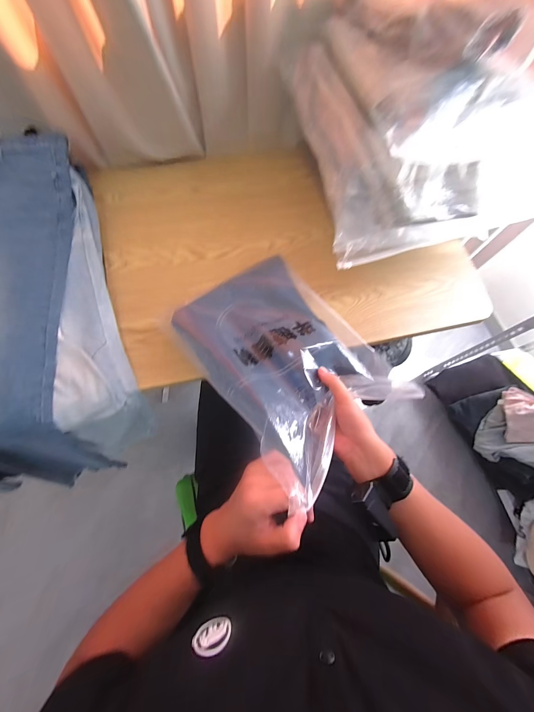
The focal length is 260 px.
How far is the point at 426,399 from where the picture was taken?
1.140 m

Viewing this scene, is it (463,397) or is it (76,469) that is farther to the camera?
(463,397)

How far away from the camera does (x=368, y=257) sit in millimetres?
454

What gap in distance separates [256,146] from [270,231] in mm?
237

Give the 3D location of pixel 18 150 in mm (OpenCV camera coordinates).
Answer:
(-511, -423, 527)

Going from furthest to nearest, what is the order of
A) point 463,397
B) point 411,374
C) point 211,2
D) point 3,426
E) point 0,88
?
point 411,374 > point 463,397 > point 0,88 > point 211,2 > point 3,426

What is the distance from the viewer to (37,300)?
0.437 metres

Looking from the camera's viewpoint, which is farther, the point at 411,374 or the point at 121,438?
the point at 411,374

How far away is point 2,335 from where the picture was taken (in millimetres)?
406

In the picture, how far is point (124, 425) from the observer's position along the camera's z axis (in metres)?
0.485

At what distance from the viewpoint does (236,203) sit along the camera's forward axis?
0.593m

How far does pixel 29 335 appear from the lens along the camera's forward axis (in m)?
0.413

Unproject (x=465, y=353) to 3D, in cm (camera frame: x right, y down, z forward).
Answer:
(78.4, -0.9, 101.2)

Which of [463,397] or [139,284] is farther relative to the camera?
[463,397]

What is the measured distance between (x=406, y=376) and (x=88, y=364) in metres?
1.509

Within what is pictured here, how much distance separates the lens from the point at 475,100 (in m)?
0.404

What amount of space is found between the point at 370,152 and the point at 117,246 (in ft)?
1.678

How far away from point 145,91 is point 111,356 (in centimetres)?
53.3

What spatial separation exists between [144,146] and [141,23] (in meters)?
0.213

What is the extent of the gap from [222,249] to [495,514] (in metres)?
1.392

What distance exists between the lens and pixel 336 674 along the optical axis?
0.598 ft

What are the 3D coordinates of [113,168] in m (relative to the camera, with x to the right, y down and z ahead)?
(-0.401, -0.490, 0.669)

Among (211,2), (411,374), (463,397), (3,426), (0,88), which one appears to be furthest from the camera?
(411,374)
